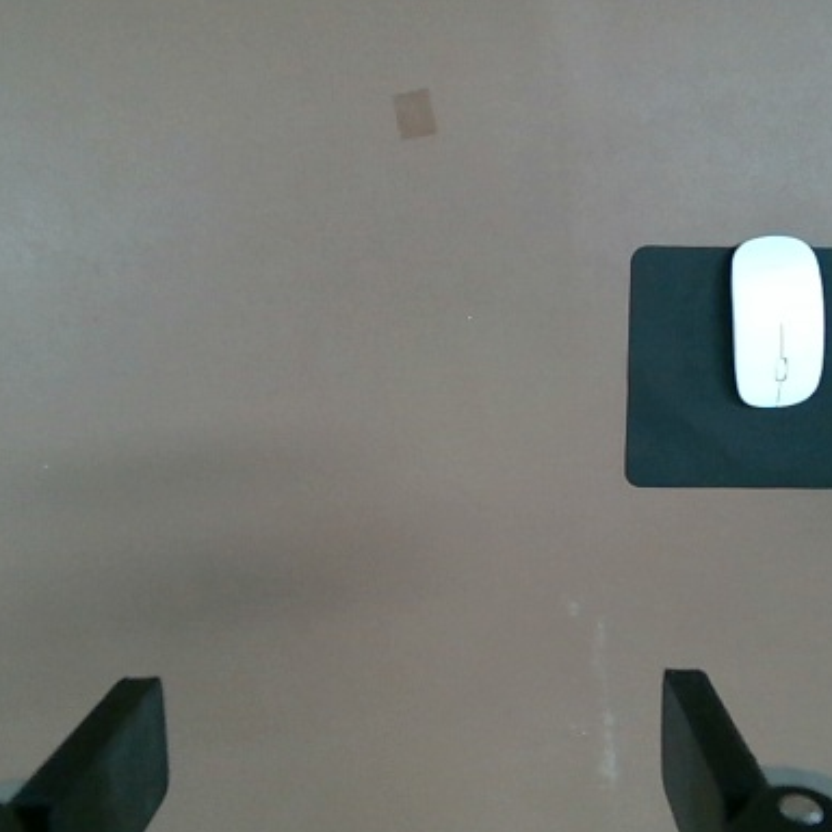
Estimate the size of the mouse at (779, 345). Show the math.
Real size ≈ 11.0 cm
Opposite edges: (774, 237), (782, 406)
Size in the image = √((782 − 774)² + (406 − 237)²) = 169 px
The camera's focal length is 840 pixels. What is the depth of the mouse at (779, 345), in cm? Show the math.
Distance from the camera = focal length × real size ÷ size in the image = 840 × 11.0 ÷ 169 = 54.7 cm
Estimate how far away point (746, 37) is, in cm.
54.0
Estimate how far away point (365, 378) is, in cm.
56.6
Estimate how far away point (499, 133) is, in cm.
54.8
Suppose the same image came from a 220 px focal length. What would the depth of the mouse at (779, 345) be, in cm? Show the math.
Distance from the camera = focal length × real size ÷ size in the image = 220 × 11.0 ÷ 169 = 14.3 cm
